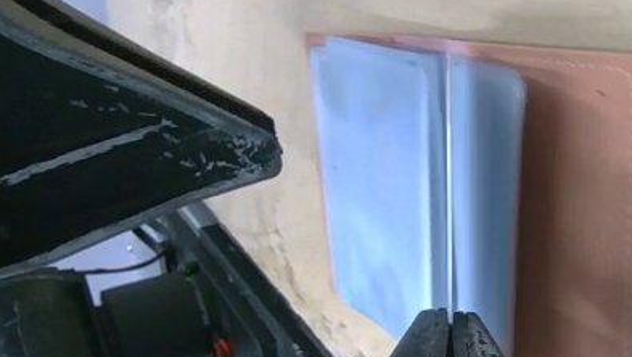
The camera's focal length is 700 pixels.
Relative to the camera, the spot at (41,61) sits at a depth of 7.3 in.
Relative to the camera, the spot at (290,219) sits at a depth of 13.4 in.
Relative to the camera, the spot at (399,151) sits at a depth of 8.0 in.
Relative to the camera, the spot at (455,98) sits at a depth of 6.9 in.
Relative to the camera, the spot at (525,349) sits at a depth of 7.1 in.
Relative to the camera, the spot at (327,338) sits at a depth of 13.0 in.
